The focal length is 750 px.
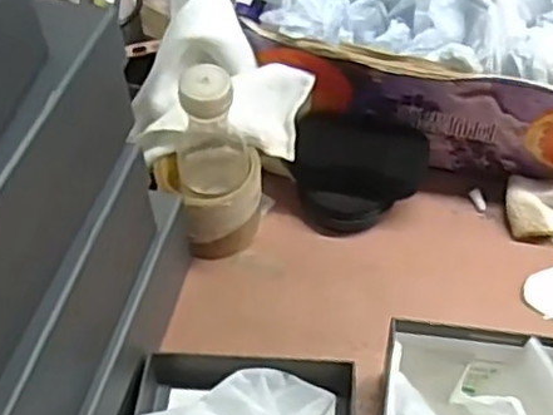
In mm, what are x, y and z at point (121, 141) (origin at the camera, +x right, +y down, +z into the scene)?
(-100, -43, 505)

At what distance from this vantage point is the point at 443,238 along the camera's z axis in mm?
699

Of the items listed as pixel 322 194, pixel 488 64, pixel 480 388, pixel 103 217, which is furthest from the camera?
pixel 322 194

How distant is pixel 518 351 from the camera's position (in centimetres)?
54.2

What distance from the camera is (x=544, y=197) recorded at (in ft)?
2.237

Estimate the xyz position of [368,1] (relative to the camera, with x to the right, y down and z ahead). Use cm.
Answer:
(8.8, -19.5, 71.1)

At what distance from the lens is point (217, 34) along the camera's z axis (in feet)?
2.131

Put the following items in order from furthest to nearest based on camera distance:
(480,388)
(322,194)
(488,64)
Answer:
(322,194), (488,64), (480,388)

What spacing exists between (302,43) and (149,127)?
0.492 feet

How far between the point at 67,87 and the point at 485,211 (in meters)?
0.429

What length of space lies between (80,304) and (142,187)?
10.1 centimetres

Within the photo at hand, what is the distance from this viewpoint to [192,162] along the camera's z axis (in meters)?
0.656

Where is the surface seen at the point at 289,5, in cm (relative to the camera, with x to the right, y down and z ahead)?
(1.2, -18.0, 67.8)

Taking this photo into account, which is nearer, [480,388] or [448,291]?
[480,388]

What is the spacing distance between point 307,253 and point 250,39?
0.200 metres

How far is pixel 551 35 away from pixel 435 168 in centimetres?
16.5

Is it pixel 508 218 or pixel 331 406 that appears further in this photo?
pixel 508 218

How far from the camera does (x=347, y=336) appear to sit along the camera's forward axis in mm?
645

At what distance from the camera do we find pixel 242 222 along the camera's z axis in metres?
0.672

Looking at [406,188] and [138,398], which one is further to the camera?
[406,188]

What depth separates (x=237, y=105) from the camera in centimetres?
66.5

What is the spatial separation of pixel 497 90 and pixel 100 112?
346 mm

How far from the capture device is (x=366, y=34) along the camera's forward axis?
0.715m
